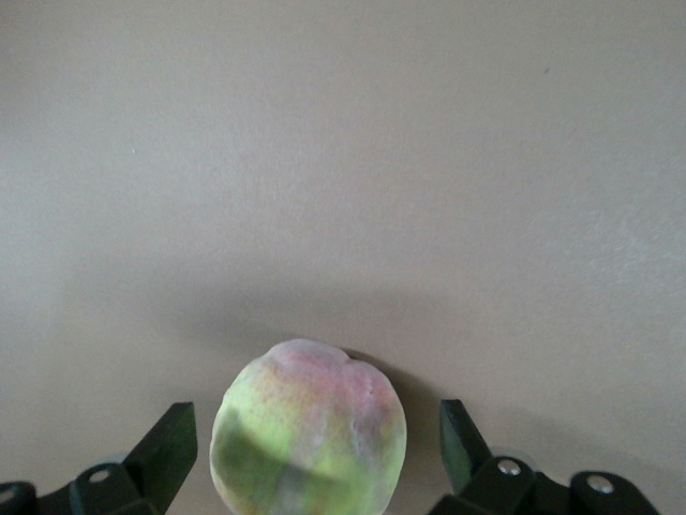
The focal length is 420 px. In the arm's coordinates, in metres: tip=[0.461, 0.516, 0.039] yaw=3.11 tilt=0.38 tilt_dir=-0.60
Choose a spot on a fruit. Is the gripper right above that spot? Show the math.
Fruit: at (311, 429)
Spot straight below the gripper: (318, 410)
Offset right in the image ≈ 0.007 m
Offset up in the image ≈ 0.000 m
Image right, in the arm's axes = (cos(yaw), sin(yaw)) = (cos(3.11), sin(3.11)) = (-1.000, 0.032)
Image up, in the arm's axes = (-sin(yaw), cos(yaw)) = (-0.032, -1.000)
Move = offset right × image right + offset up × image up = 0.007 × (-1.000, 0.032) + 0.000 × (-0.032, -1.000) = (-0.007, 0.000) m
New position = tip + move = (0.461, 0.516) + (-0.007, 0.000) = (0.454, 0.516) m
Length of the move = √((-0.007)² + 0.000²) = 0.007 m
Lined up (within 0.02 m)? 0.007 < 0.02, so yes
